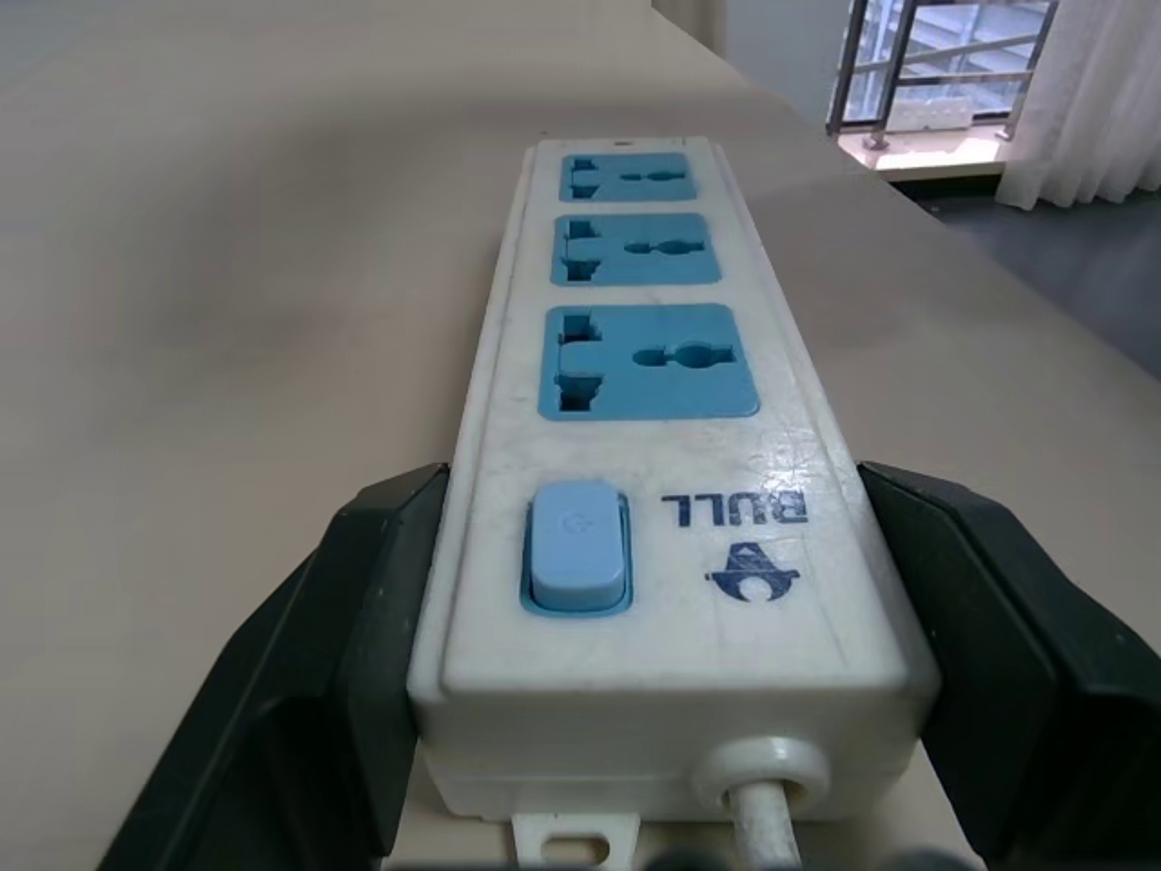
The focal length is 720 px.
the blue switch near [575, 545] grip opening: 0.012 metres
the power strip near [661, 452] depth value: 0.100 metres
